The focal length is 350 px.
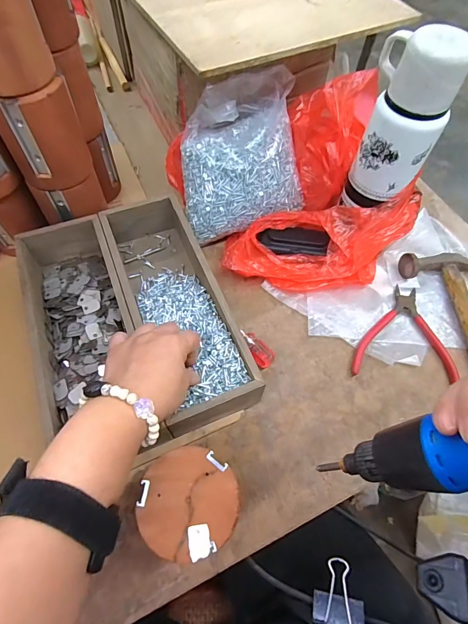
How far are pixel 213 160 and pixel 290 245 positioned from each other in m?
0.151

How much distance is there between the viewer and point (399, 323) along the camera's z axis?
1.525 ft

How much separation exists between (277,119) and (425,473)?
0.440 meters

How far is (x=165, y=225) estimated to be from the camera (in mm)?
496

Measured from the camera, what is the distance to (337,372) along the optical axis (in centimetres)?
43.0

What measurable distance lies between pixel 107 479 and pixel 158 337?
0.385 ft

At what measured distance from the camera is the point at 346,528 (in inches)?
16.33

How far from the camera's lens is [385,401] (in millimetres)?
412

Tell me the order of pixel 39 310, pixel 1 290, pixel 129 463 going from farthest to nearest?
pixel 1 290, pixel 39 310, pixel 129 463

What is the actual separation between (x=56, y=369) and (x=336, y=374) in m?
0.316

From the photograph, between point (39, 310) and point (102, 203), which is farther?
point (102, 203)

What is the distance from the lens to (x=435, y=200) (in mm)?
581

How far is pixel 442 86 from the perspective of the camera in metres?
0.320

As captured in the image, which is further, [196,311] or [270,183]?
[270,183]

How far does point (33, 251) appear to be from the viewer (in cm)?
44.0

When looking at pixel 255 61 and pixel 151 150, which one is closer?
pixel 255 61

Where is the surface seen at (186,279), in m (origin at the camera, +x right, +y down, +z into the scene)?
(-0.061, -0.042, 0.455)

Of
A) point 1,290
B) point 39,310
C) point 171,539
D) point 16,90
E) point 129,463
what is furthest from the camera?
point 1,290

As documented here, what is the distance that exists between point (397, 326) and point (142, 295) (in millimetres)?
330

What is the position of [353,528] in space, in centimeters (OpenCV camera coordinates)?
(14.0, 25.3, 41.5)

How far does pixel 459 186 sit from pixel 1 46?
1.861 metres

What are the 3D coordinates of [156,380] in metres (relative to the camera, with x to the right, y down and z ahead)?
(-0.059, 0.052, 0.269)

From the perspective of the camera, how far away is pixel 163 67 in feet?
1.553
